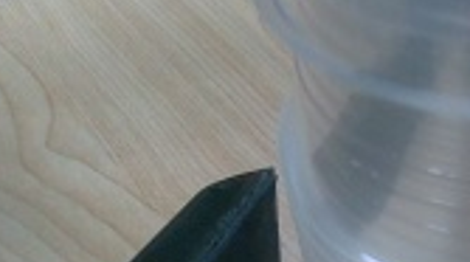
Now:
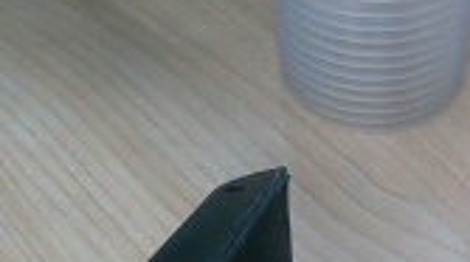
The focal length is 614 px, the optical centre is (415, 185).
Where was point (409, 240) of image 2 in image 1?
out of view
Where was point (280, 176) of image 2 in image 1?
on the gripper
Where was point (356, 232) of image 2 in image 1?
out of view
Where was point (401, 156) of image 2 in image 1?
out of view
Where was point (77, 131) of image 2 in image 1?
out of view
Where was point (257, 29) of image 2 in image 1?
out of view
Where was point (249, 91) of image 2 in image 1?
out of view
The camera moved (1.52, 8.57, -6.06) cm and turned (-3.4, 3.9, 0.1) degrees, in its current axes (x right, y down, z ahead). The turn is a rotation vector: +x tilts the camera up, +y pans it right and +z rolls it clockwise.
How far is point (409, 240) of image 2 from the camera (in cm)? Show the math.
In image 1: out of view, so can't triangulate
Estimated depth ~ 19.1 cm
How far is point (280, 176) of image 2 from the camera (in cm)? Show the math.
In image 1: it moves with the camera, so can't triangulate
Estimated depth ~ 9.8 cm
